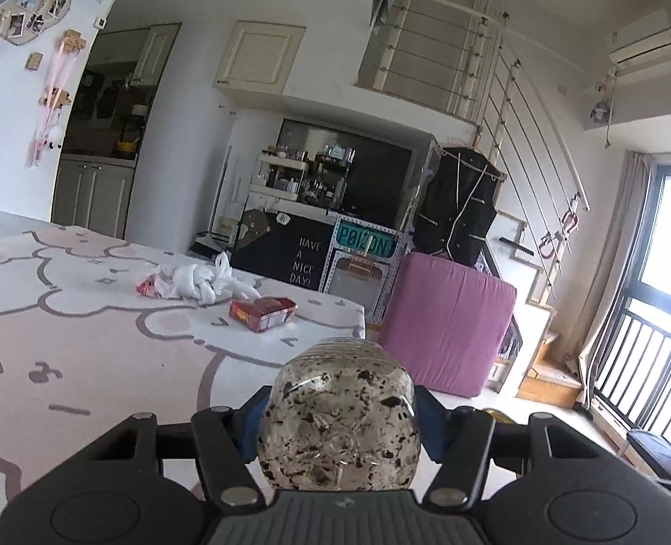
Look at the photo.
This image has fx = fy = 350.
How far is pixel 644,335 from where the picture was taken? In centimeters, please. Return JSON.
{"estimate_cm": 183.7}

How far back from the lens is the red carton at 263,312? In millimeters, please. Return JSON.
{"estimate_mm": 457}

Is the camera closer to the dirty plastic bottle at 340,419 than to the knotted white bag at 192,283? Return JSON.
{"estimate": true}

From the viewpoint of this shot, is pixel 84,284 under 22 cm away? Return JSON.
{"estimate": false}

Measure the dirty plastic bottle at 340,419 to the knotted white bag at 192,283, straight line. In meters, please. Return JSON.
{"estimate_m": 0.412}

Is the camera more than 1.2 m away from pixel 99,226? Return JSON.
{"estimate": true}

